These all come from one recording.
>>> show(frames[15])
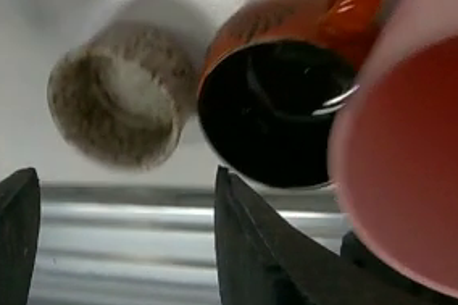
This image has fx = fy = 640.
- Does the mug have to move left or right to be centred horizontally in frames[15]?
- Right
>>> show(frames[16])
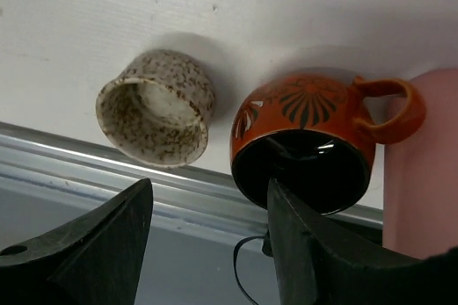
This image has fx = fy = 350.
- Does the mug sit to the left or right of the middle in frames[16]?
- Right
